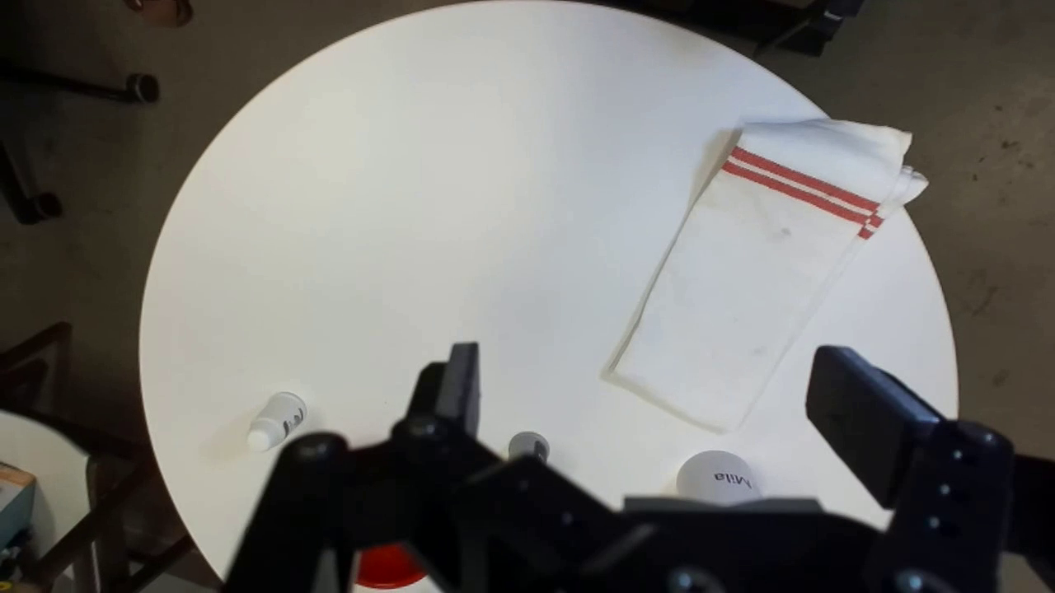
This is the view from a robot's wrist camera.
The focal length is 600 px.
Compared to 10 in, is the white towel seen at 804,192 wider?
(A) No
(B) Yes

A

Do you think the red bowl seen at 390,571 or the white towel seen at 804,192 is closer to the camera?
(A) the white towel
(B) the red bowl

A

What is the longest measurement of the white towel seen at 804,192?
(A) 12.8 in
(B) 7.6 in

A

